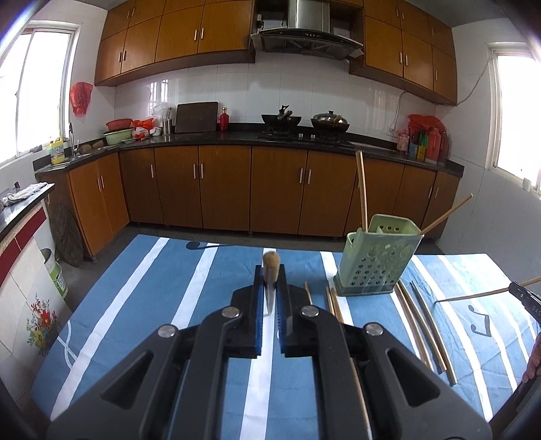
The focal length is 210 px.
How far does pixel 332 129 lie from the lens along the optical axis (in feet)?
4.741

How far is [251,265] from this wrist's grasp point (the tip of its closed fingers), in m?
0.295

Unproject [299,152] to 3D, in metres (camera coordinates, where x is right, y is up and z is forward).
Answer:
(0.199, 0.462, 1.337)

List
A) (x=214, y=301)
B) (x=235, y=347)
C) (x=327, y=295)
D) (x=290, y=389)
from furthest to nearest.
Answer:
(x=327, y=295)
(x=214, y=301)
(x=290, y=389)
(x=235, y=347)

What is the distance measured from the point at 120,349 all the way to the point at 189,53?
1.828 meters

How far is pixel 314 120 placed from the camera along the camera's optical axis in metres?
1.471

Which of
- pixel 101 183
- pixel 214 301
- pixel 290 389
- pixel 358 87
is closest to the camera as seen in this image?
pixel 290 389

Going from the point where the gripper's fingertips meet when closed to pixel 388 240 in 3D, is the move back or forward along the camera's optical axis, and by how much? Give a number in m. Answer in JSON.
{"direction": "forward", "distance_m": 0.160}

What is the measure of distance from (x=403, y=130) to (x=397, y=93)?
39.3 centimetres

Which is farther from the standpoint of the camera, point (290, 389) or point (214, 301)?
point (214, 301)

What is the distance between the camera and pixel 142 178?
4.717 feet

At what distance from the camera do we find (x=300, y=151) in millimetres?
1337

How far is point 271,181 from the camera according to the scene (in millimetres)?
1442

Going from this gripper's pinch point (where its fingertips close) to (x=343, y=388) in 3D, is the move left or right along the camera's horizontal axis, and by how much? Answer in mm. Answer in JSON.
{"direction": "right", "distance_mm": 19}

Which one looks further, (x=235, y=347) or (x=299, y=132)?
(x=299, y=132)

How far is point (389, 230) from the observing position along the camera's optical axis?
0.344 metres

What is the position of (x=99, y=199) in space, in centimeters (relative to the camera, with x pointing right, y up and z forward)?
(-129.4, 16.3, 118.1)

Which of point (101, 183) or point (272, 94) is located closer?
point (101, 183)

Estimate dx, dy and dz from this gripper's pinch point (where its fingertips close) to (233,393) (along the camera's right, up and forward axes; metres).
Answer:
(-0.046, -0.178, 0.058)

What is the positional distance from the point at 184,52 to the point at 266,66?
748 mm

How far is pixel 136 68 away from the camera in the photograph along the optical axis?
1.164m

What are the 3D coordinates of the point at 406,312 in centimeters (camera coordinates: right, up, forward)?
(26.0, -17.5, 30.7)

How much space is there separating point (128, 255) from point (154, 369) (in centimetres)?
46.2

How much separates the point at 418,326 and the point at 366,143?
6.268 ft

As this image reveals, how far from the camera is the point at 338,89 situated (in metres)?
1.578

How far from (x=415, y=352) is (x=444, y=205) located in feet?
6.193

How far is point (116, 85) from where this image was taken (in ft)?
4.805
